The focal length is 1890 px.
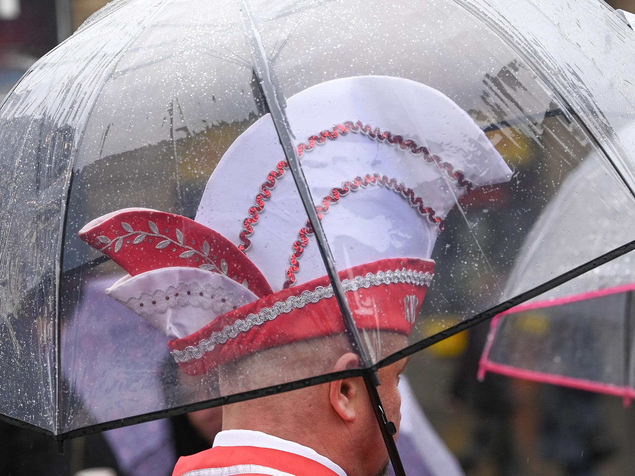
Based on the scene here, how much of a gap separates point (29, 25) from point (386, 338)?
302 inches

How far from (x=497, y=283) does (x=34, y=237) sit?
843mm

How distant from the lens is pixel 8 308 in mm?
3167

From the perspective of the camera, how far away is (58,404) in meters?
2.83

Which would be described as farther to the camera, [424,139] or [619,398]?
[619,398]

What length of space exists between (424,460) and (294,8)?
2785mm

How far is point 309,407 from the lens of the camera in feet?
9.95

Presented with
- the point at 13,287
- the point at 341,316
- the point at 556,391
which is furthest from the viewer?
the point at 556,391

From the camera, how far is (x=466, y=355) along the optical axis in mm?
11741

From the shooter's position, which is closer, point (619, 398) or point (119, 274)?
point (119, 274)

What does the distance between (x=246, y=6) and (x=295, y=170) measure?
0.40m

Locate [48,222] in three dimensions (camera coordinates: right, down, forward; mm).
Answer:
(-429, -25, 3011)

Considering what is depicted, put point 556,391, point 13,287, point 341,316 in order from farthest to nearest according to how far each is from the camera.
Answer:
1. point 556,391
2. point 13,287
3. point 341,316

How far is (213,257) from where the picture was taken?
9.24 feet

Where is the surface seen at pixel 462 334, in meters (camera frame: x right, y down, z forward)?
(0.96, 0.64, 12.52)

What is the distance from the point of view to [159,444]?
6438 millimetres

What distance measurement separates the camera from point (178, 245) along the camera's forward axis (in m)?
2.82

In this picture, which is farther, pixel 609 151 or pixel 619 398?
pixel 619 398

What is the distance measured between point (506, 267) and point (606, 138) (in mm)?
327

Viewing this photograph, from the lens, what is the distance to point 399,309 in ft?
8.52

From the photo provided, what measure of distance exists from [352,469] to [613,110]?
72 centimetres

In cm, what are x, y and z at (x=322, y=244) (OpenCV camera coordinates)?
(1, 1, 258)

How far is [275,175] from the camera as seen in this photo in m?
2.79
